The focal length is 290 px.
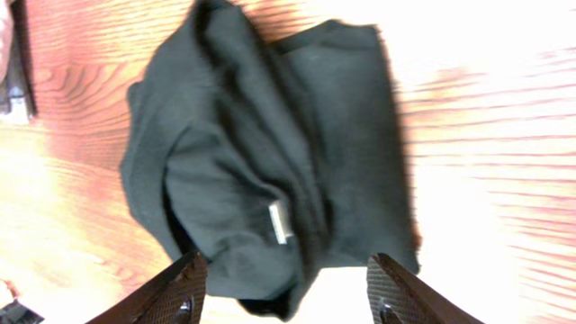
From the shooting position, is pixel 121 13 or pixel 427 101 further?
pixel 121 13

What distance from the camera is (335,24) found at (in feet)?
0.621

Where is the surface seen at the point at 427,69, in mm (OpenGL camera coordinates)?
(87, 55, -177)

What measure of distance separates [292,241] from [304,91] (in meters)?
0.097

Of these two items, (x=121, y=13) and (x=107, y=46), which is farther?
(x=107, y=46)

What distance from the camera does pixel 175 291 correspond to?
0.071 m

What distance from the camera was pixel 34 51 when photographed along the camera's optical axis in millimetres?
357

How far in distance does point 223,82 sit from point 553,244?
0.219 m

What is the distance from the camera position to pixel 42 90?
376 mm

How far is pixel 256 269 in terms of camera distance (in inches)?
7.92

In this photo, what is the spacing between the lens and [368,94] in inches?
6.89

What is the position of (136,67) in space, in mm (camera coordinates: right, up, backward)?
(-148, 93, -287)

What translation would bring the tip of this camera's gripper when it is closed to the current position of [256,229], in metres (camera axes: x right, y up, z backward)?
(-0.019, -0.010, -0.094)

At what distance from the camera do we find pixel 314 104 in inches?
7.24

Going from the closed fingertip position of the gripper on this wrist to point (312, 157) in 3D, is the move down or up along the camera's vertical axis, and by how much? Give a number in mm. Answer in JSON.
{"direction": "up", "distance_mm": 37}

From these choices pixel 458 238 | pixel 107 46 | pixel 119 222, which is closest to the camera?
pixel 458 238

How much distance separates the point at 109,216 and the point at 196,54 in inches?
13.43

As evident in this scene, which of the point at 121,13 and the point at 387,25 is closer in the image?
the point at 387,25

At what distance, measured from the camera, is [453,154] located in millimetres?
185

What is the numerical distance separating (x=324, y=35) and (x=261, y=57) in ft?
0.171

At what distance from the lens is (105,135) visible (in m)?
0.346

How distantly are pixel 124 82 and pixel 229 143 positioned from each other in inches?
7.75

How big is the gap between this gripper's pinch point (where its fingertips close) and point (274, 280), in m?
0.120

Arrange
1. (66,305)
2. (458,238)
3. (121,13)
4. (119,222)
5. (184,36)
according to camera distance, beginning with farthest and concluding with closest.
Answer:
(66,305)
(119,222)
(121,13)
(458,238)
(184,36)

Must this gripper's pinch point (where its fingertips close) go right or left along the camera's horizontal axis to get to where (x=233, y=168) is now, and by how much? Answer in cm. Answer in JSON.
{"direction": "left", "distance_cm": 3.3}

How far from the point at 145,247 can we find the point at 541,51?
1.413ft

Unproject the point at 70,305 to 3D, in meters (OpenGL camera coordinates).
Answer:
(-0.429, -0.290, -0.578)
